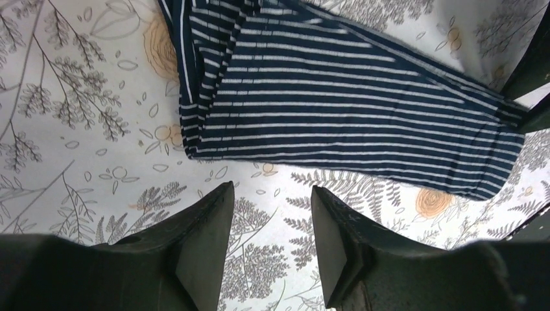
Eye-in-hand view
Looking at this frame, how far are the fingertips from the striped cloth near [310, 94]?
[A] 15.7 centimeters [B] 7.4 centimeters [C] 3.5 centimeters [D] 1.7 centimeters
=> [B]
